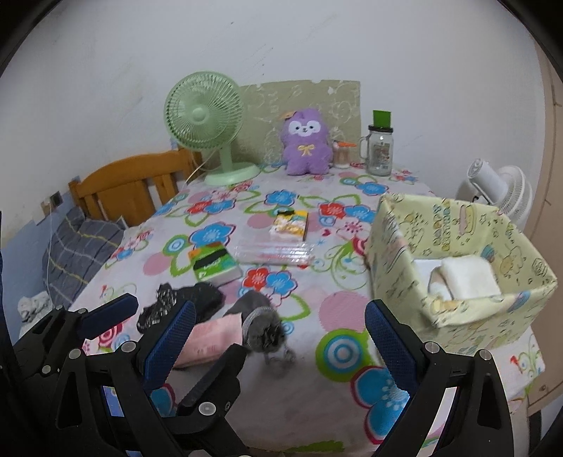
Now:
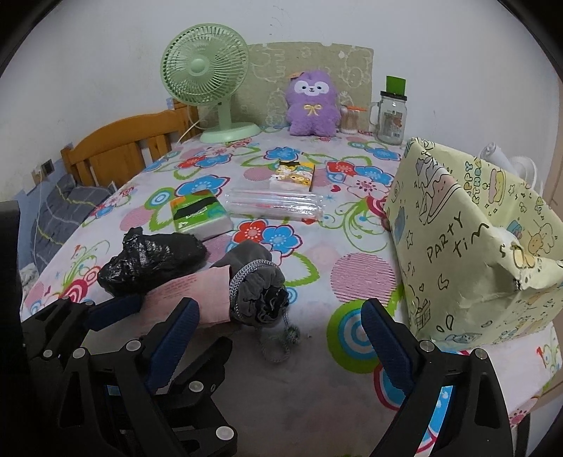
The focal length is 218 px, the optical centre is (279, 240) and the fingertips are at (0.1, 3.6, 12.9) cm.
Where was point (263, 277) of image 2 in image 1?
[265, 319]
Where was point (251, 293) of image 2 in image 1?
[257, 331]
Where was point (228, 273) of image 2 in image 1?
[240, 318]
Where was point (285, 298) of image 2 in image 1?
[281, 332]
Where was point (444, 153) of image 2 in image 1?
[412, 202]
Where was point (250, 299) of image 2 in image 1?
[257, 335]
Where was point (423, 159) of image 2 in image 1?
[387, 219]
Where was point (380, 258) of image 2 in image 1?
[360, 294]
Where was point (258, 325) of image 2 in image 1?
[263, 352]
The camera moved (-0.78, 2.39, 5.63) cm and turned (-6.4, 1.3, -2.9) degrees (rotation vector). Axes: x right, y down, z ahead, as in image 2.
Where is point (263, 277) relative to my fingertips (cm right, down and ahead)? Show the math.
In image 1: (265, 319)
Lens distortion: too large to triangulate
Depth by eye ≈ 12.5 cm
Right of the camera = (x − centre x) × depth / focal length = (263 − 279) × 12.5 / 218 = -0.9 cm
Down from the camera = (y − centre y) × depth / focal length = (277 − 240) × 12.5 / 218 = 2.1 cm
Offset = (right, down, depth) − fingertips = (-0.9, 2.1, 12.5) − (0.1, 3.6, 12.9) = (-1.0, -1.5, -0.4) cm
Between the fingers? maybe
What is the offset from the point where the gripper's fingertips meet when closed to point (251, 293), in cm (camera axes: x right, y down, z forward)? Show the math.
In image 1: (257, 331)
Lens distortion: small
Corrected for the turn = (257, 331) rotated by (6.4, -1.3, 2.9) degrees = (249, 302)
Disparity in y = 302 − 293 = 9 px, too small to triangulate
Depth by eye ≈ 12.0 cm
Right of the camera = (x − centre x) × depth / focal length = (251 − 279) × 12.0 / 218 = -1.5 cm
Down from the camera = (y − centre y) × depth / focal length = (293 − 240) × 12.0 / 218 = 2.9 cm
Offset = (right, down, depth) − fingertips = (-1.5, 2.9, 12.0) − (0.1, 3.6, 12.9) = (-1.6, -0.7, -0.9) cm
Between the fingers? yes
